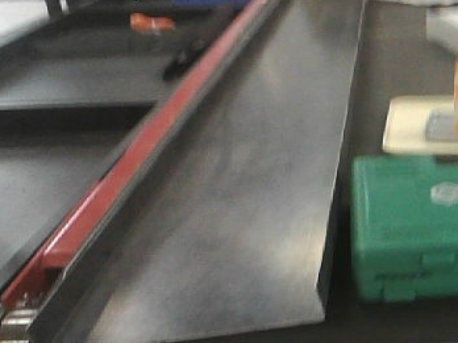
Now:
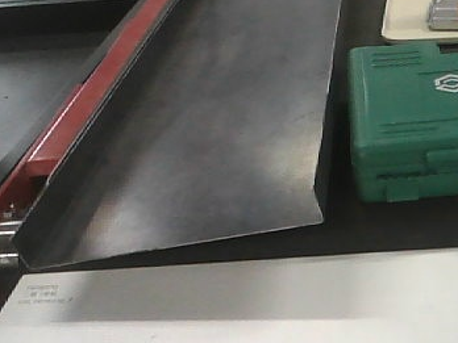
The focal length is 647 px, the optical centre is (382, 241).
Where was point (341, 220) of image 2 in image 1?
[341, 317]
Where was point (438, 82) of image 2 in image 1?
[434, 191]
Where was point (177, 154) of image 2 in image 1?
[187, 250]
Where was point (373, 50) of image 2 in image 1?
[375, 160]
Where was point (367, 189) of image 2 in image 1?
[367, 289]
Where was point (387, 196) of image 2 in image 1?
[385, 296]
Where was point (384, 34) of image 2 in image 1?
[385, 145]
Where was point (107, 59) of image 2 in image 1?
[125, 160]
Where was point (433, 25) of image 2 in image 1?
[431, 138]
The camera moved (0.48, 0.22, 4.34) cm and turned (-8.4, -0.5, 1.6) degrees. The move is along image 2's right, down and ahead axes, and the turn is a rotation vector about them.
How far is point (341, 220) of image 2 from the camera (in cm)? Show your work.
Match in image 1: (341, 317)
Lens distortion: small
With the camera's turn undone = (341, 317) rotated by (8.4, 0.5, -1.6) degrees = (348, 223)
Shift in x = 348 − 341 = 7 px, too small to triangulate
Depth ≈ 71.5 cm
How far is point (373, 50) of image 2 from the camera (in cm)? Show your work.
Match in image 1: (375, 160)
Lens distortion: small
With the camera's turn undone = (375, 160) rotated by (8.4, 0.5, -1.6) degrees = (377, 61)
Shift in y = 61 − 50 = 11 px
Pixels from centre = 61 − 241 = -180 px
Depth = (focal length × move down − pixels from centre × move ahead) / shift = (647 × 0.22 − (-180) × 4.34) / 11 = (142.34 − (-781.2)) / 11 = 923.54 / 11 = 84.0 cm
